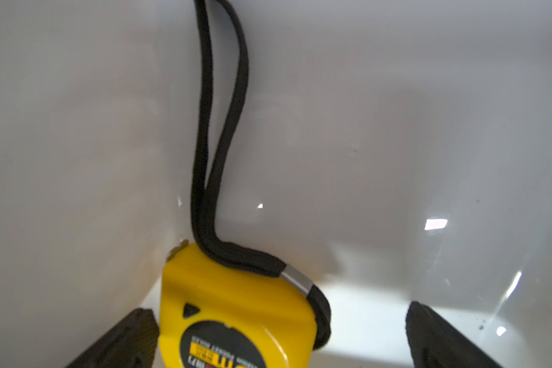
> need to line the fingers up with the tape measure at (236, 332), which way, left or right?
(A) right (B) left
B
